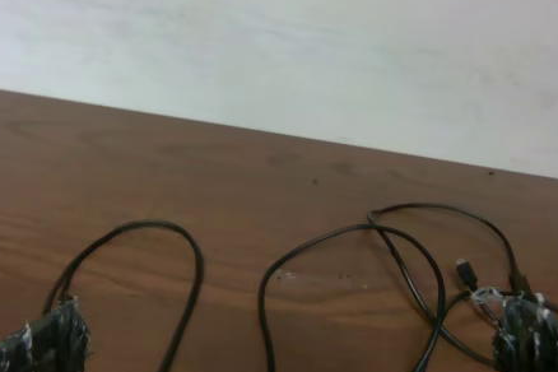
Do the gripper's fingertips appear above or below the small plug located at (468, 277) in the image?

below

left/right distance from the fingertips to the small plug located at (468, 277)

right: 16.3 centimeters

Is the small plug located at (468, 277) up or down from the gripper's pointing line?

down

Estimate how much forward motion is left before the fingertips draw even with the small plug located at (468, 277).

22.8 centimeters

